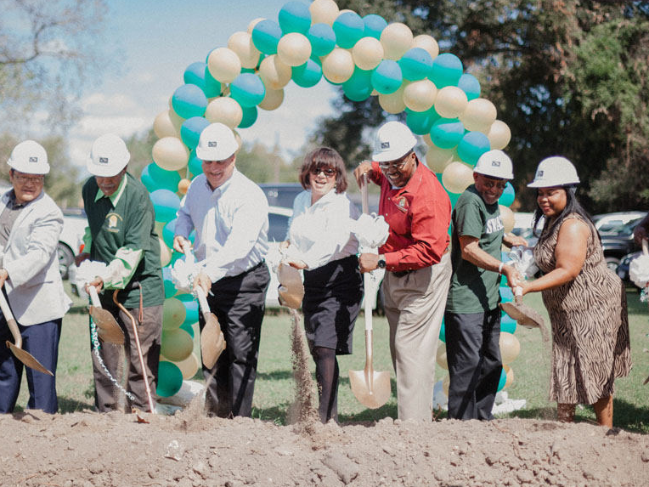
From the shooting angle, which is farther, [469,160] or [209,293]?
[469,160]

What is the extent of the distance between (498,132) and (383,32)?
1246 millimetres

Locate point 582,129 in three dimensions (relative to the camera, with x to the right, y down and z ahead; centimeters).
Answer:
(756, -334, 2022)

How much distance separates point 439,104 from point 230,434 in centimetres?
301

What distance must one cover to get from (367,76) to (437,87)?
0.57m

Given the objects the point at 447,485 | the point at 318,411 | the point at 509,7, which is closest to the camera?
the point at 447,485

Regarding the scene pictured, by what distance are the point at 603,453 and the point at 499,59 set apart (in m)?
20.6

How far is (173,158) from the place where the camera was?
543 centimetres

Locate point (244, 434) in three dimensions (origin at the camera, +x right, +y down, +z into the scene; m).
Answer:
(-0.47, 1.12, 4.07)

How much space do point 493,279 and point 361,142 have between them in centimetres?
2136

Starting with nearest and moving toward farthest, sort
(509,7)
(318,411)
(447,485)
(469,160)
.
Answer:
1. (447,485)
2. (318,411)
3. (469,160)
4. (509,7)

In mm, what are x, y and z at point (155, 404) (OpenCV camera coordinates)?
(-1279, 1225, 5291)

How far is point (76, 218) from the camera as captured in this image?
14845mm

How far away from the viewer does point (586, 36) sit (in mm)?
19525

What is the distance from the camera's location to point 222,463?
12.4ft

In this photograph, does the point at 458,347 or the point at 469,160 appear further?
the point at 469,160

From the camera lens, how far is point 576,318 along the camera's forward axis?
409 centimetres

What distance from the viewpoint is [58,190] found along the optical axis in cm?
5028

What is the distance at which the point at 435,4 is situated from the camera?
2431cm

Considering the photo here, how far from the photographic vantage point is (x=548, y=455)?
150 inches

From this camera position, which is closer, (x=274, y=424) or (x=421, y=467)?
(x=421, y=467)

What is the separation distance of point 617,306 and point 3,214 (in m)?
3.87

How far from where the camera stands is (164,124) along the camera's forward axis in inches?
221
